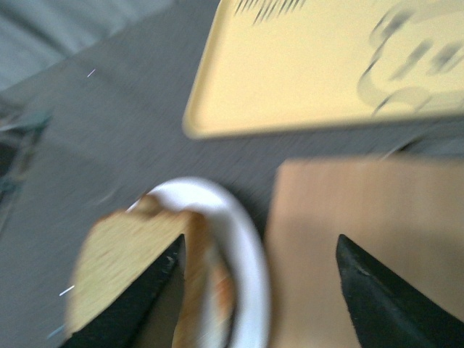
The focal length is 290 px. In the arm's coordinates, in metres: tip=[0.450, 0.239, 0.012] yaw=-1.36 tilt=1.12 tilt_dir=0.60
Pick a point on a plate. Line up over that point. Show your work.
Plate: at (199, 195)
Where the gripper would land: (348, 276)
Error right in the picture ~ -0.111 m
Error up in the picture ~ 0.073 m
Picture right, in the arm's axes = (cos(yaw), sin(yaw)) = (cos(-1.36), sin(-1.36)) = (0.209, -0.978)
Picture up, in the arm's axes = (-sin(yaw), cos(yaw)) = (0.978, 0.209)
Move = error right * picture right + error up * picture up = -0.111 * (0.209, -0.978) + 0.073 * (0.978, 0.209) = (0.048, 0.124) m
Target = tip + move = (0.450, 0.239) + (0.048, 0.124) = (0.498, 0.363) m
Length of the move = sqrt(0.048**2 + 0.124**2) = 0.133 m
Lined up before moving (within 0.02 m)? 0.133 >= 0.02, so no
